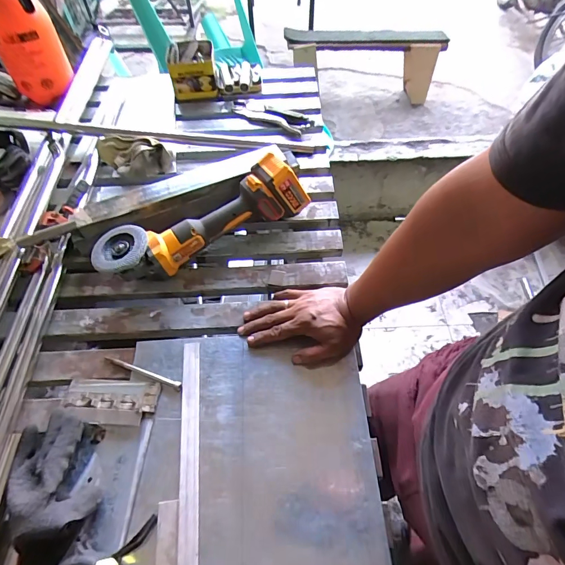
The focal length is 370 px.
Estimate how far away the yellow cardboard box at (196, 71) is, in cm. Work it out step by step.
Edge pixels: (192, 40), (192, 101)
Real size ~ 16.0 cm
Size in the image = 101 - 40 = 61 px
Distance from the camera = focal length * real size / size in the image = 370 * 16.0 / 61 = 97.0 cm
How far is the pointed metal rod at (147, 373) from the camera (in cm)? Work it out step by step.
Edge pixels: (105, 358), (181, 387)
Real size ~ 12.2 cm
Size in the image = sqrt((181 - 105)**2 + (387 - 358)**2) = 81 px
Distance from the camera = focal length * real size / size in the image = 370 * 12.2 / 81 = 55.7 cm
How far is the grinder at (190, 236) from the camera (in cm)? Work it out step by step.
Edge pixels: (98, 271), (297, 175)
Real size ~ 39.1 cm
Size in the image = sqrt((297 - 98)**2 + (271 - 175)**2) = 221 px
Distance from the camera = focal length * real size / size in the image = 370 * 39.1 / 221 = 65.5 cm
